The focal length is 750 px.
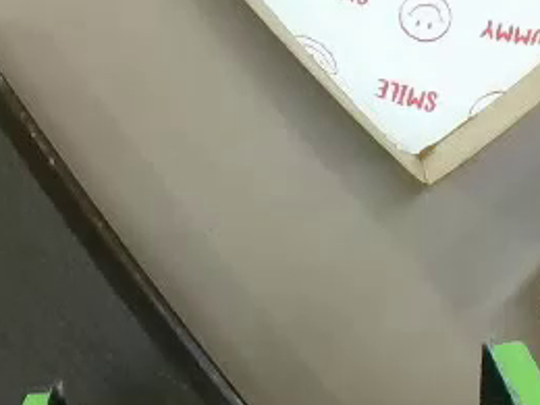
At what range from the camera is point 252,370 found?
245mm

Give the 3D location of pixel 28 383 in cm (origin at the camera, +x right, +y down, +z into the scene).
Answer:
(-8.4, 6.4, 24.9)

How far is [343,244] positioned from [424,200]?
3.0 cm

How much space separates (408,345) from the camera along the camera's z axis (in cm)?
24.0

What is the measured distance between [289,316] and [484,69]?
10.4 centimetres

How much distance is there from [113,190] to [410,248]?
0.335ft

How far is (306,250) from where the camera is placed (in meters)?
0.246

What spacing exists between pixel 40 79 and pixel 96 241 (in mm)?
65

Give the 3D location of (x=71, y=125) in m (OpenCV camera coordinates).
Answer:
(-0.070, -0.027, 0.258)

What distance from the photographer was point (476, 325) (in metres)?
0.238

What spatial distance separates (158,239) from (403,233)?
0.081m

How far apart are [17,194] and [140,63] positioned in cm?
6.3

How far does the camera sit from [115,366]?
246 millimetres

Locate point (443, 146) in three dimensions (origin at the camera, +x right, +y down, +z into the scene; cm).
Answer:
(5.6, -1.8, 23.8)

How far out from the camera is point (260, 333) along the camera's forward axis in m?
0.246

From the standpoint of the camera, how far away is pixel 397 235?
0.797ft

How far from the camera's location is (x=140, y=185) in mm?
254

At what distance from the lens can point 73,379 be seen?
24.7 centimetres
